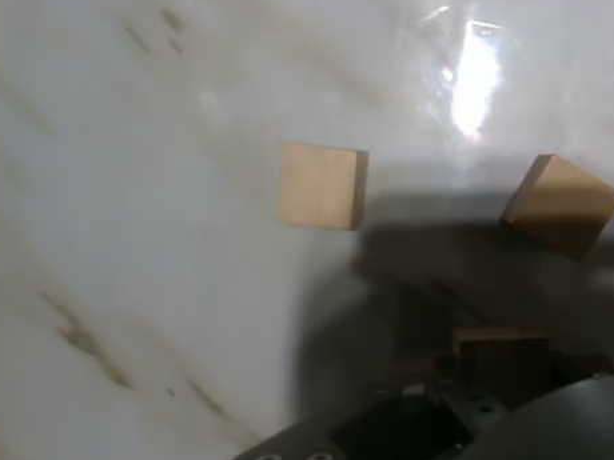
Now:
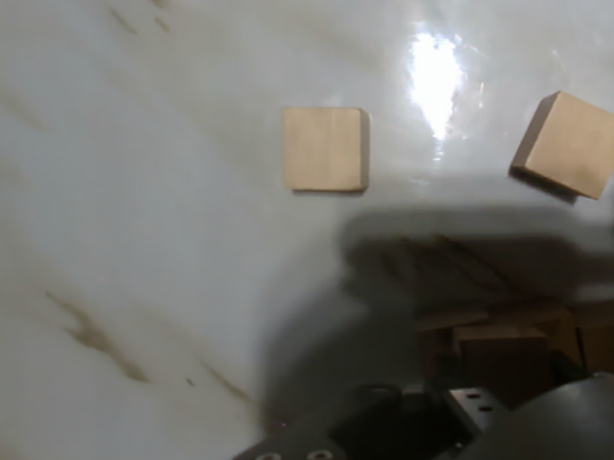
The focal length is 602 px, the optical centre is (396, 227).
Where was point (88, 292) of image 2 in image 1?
[82, 297]
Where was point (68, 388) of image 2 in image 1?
[55, 387]
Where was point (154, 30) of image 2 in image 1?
[169, 51]
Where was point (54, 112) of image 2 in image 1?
[65, 121]
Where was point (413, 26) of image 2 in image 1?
[419, 72]
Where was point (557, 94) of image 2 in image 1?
[551, 156]
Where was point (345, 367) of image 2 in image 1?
[322, 394]
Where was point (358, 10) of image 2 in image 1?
[368, 51]
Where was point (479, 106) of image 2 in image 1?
[479, 156]
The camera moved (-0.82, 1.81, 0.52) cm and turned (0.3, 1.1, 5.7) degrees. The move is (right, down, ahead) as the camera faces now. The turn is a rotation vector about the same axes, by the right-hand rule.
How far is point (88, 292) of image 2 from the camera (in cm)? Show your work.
Same point in image 1: (82, 297)
Lens distortion: small
Corrected for the turn = (82, 297) rotated by (-0.3, -1.1, -5.7) degrees = (76, 333)
Parallax in y = 333 - 292 = 41 px
Pixels from centre = 333 - 227 = 106 px
Depth = (focal length * move down - pixels from centre * move ahead) / parallax = (602 * 1.81 - 106 * 0.52) / 41 = (1089.62 - 55.12) / 41 = 1034.5 / 41 = 25.2 cm
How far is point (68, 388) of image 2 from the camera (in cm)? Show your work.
Same point in image 1: (55, 387)
Lens distortion: small
Corrected for the turn = (55, 387) rotated by (-0.3, -1.1, -5.7) degrees = (57, 426)
Parallax in y = 426 - 388 = 38 px
Pixels from centre = 426 - 227 = 199 px
Depth = (focal length * move down - pixels from centre * move ahead) / parallax = (602 * 1.81 - 199 * 0.52) / 38 = (1089.62 - 103.48) / 38 = 986.14 / 38 = 26.0 cm
